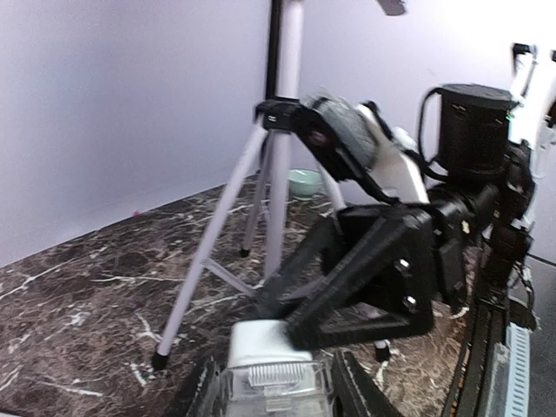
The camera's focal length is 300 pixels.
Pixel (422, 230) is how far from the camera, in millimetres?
128 mm.
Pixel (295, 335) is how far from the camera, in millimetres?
125 mm.
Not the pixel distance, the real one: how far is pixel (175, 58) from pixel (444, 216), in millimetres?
717 mm.
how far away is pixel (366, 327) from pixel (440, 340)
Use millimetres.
337 mm.
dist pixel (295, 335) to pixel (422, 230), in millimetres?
76 mm.
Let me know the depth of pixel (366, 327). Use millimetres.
131 mm.
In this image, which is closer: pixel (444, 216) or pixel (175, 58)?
Pixel (444, 216).
